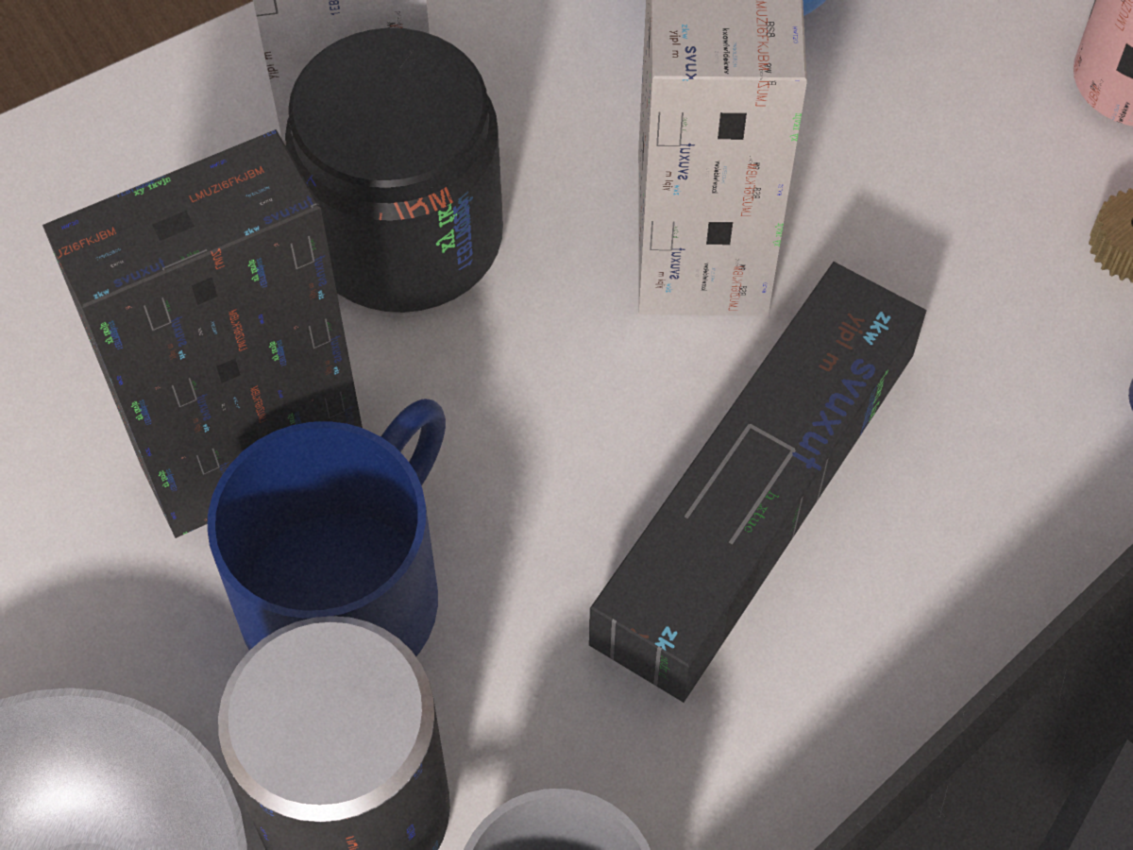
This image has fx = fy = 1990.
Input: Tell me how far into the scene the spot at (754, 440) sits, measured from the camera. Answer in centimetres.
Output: 80.8
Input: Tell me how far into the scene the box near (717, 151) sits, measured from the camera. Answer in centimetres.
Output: 77.7
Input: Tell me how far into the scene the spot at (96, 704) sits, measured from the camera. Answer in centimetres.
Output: 74.3
